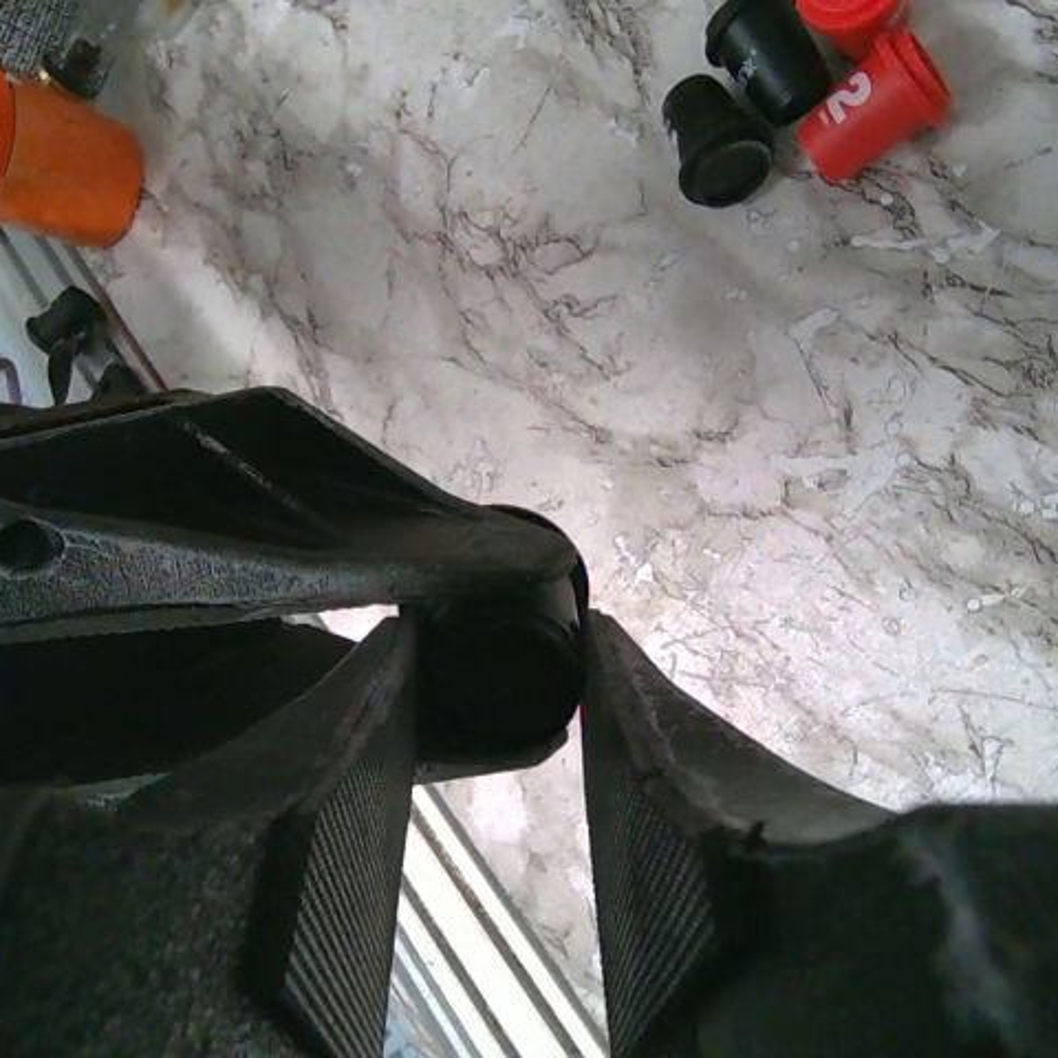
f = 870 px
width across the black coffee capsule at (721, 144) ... 32 mm
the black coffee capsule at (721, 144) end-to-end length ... 46 mm
